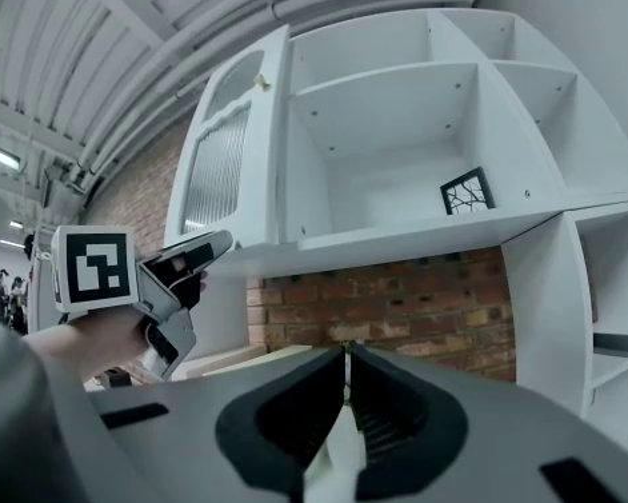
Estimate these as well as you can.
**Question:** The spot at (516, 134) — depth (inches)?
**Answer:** 7.7 in

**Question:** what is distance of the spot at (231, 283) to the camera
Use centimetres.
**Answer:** 53.7 cm

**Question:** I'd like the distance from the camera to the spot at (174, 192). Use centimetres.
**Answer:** 40.5 cm

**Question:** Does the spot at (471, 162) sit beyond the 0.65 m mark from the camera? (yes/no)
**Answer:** no

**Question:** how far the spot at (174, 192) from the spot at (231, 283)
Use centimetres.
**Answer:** 26.5 cm

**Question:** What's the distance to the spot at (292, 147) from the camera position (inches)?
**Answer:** 13.7 in

